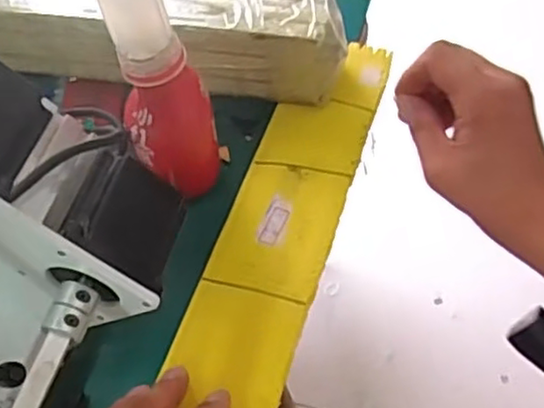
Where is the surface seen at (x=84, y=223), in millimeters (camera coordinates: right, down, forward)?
(-86, 9, 307)

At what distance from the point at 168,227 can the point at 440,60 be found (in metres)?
0.231

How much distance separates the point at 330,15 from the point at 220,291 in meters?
0.216

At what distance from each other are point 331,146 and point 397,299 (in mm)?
840

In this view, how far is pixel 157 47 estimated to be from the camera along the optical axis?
1.309 feet

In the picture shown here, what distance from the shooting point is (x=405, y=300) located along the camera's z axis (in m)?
1.287

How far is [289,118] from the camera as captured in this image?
0.524 meters

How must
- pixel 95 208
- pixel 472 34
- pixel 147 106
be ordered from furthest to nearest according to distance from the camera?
pixel 472 34 > pixel 147 106 > pixel 95 208

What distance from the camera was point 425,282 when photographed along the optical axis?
127.8 centimetres

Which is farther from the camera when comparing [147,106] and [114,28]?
[147,106]

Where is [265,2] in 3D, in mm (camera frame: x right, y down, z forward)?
(-5, -148, 509)

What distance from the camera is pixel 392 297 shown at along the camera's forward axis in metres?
1.292

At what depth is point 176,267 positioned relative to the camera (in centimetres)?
48.8

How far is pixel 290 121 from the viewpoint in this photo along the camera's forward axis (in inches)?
20.60

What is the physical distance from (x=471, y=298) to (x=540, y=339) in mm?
816

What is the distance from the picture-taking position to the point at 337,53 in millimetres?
490

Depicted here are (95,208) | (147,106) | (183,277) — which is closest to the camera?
(95,208)

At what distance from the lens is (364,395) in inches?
45.87

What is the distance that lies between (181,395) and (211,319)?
60 mm

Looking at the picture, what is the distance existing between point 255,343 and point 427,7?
1.631m

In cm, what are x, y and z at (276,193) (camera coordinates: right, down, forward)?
(0.3, -0.7, 48.4)

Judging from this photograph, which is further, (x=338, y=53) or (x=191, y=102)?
(x=338, y=53)
